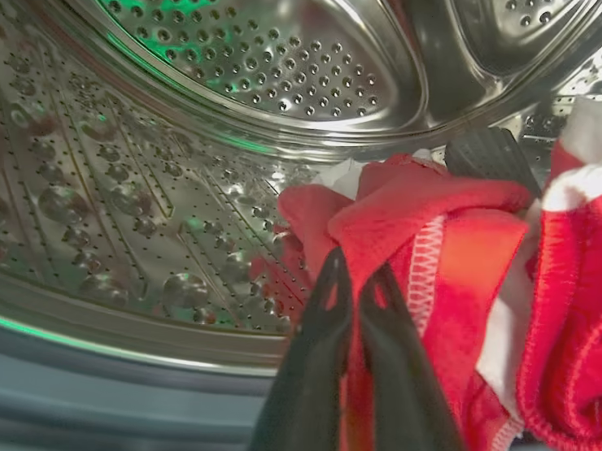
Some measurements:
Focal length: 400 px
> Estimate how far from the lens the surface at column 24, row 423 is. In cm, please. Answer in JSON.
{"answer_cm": 12.9}
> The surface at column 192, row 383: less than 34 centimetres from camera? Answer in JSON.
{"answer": true}
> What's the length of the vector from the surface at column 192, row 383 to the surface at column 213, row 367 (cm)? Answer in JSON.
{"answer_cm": 1.1}
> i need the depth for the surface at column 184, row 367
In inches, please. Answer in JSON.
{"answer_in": 6.7}
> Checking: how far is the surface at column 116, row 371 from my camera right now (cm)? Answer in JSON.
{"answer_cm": 15.6}
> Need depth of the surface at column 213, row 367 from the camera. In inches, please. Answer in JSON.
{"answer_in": 6.9}
